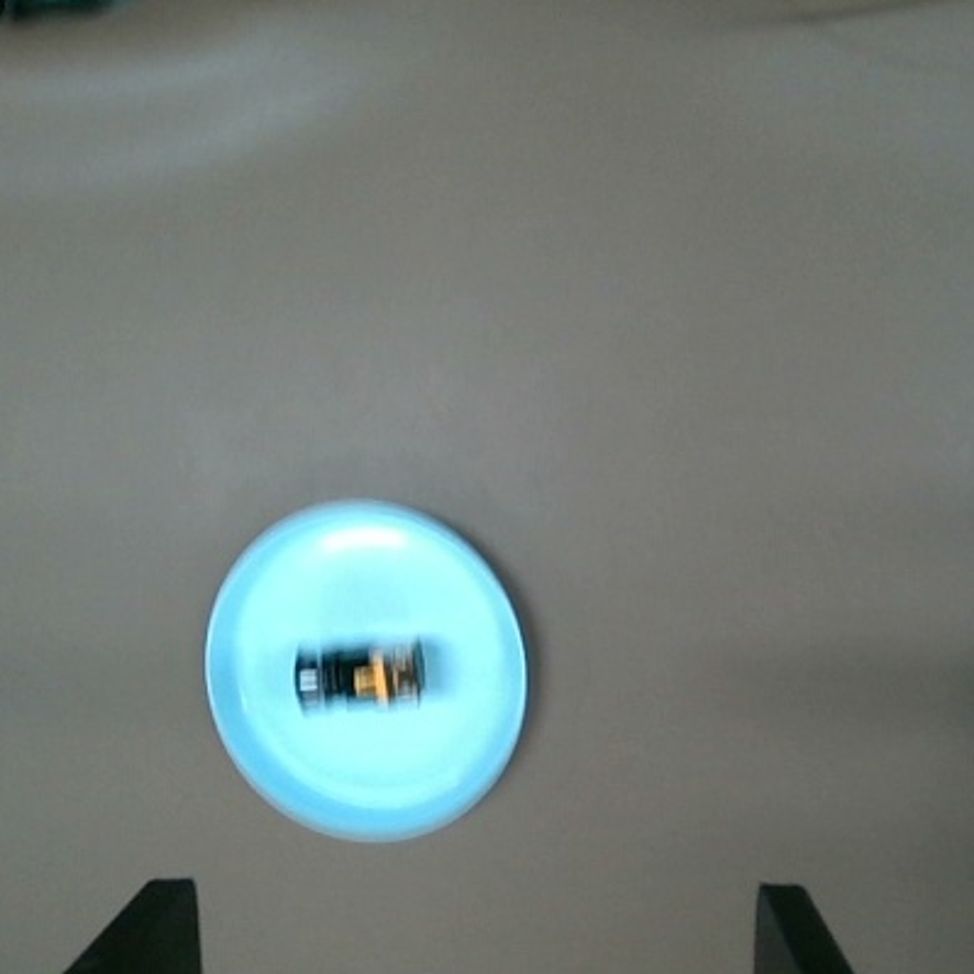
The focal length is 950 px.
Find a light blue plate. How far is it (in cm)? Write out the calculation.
Position in the image: (360, 569)
Edge pixels: (366, 501), (366, 838)
Size in pixels = 838 − 501 = 337 px
Real size ≈ 18.9 cm
Depth = focal length × real size ÷ size in pixels = 950 × 18.9 ÷ 337 = 53.3 cm
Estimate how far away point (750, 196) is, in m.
0.48
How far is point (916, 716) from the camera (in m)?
0.50
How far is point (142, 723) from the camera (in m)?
0.56
